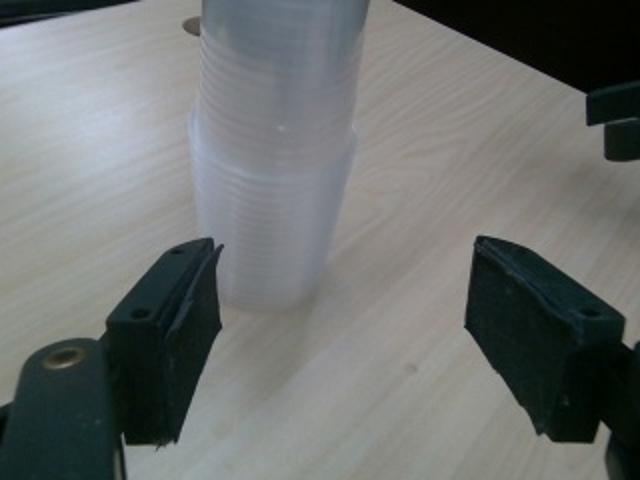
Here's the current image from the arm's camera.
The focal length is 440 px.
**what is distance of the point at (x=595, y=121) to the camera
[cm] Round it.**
about 31 cm

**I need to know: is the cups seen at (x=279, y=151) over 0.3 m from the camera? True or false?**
false

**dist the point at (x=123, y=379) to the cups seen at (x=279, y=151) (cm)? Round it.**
about 11 cm

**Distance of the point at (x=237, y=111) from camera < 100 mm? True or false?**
false

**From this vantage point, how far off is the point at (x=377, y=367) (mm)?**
about 224 mm

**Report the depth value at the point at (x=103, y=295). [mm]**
about 225 mm

